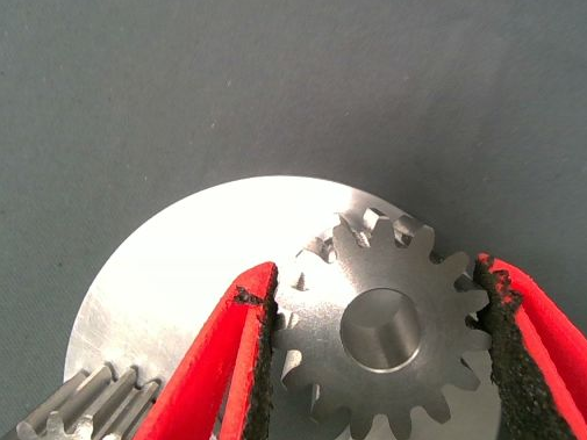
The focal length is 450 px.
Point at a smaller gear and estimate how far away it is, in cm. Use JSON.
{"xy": [381, 343], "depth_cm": 8.1}
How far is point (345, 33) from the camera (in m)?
0.145
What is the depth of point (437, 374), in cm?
7.9
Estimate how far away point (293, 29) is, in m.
0.144
